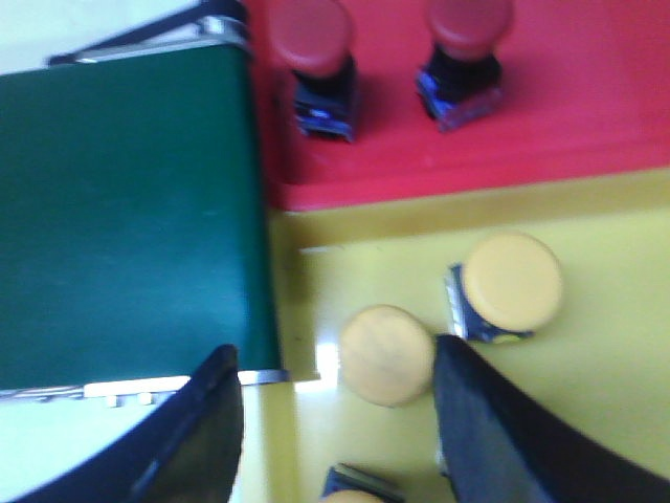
<question>How far above or below the gripper's pointing line does the red tray seen at (x=584, y=110) sit in the in-hand camera?</question>
<answer>Move 36mm up.</answer>
<question>Along the approach direction, how far is the red button seen at (x=310, y=30) past the fingertips?</question>
<answer>About 152mm, forward only.</answer>
<question>I need the distance from the fingertips to the large-looking yellow round button seen at (x=513, y=283).</question>
<answer>108mm from the fingertips.</answer>
